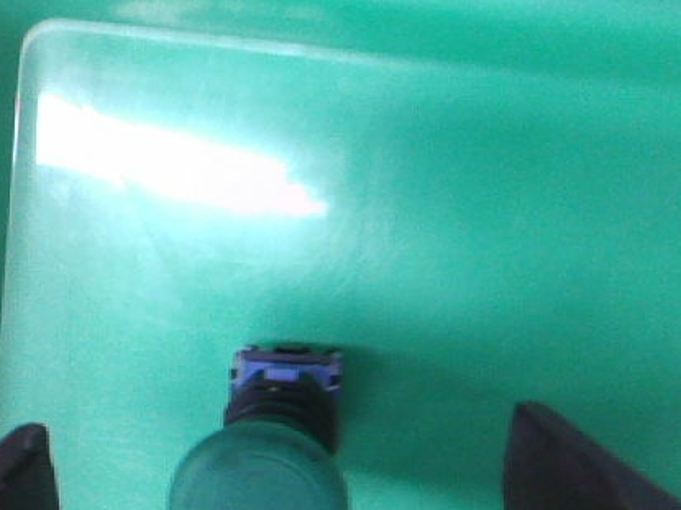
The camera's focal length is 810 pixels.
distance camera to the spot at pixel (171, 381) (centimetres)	24.2
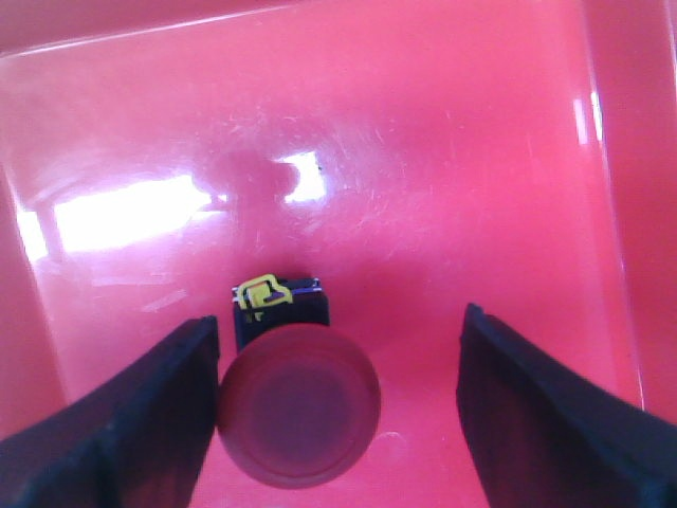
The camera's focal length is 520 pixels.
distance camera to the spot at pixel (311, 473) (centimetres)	11.9
